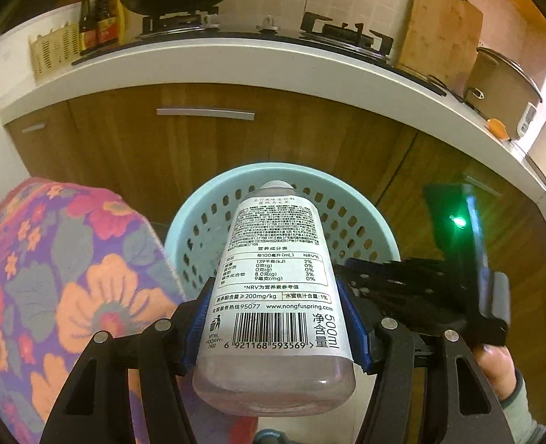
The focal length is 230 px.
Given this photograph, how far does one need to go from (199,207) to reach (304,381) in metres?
0.237

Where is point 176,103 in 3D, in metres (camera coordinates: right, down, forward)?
(-0.136, -0.165, 0.262)

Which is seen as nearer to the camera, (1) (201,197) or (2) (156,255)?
(2) (156,255)

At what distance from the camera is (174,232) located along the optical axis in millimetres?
227

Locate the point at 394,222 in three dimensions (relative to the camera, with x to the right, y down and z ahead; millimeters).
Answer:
(243, 0, 404)

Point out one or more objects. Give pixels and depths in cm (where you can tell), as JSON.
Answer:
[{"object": "clear plastic bottle", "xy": [277, 293]}, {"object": "white counter", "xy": [240, 66], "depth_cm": 20.8}, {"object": "rice cooker", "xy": [503, 88]}, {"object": "light blue perforated trash basket", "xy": [201, 216], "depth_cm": 27.1}, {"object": "flowered cloth", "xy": [69, 274]}]

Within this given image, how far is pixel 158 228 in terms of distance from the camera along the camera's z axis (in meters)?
0.507

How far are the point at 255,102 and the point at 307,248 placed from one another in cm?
22.9

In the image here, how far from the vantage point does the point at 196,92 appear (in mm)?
248

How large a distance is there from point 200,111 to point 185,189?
0.175m

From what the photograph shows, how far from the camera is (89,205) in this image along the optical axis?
169 mm

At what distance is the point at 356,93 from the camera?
0.217 m

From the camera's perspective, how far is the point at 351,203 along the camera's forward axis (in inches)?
11.82

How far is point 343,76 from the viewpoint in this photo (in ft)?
0.666

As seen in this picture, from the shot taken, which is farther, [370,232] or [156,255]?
[370,232]

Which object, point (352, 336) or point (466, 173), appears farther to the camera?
point (466, 173)

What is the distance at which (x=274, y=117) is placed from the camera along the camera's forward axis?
27.3cm

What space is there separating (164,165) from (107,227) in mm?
231
